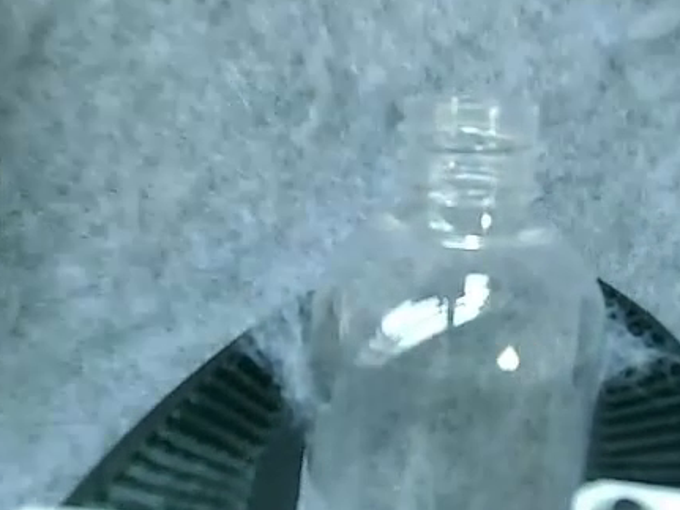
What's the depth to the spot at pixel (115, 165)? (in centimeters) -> 13.8
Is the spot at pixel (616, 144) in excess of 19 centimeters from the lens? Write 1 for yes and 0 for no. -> 0
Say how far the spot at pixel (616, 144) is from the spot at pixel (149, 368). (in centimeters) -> 9.9
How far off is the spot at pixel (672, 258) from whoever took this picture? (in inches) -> 4.7
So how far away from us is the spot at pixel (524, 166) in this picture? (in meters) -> 0.120
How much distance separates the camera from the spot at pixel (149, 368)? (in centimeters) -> 14.7
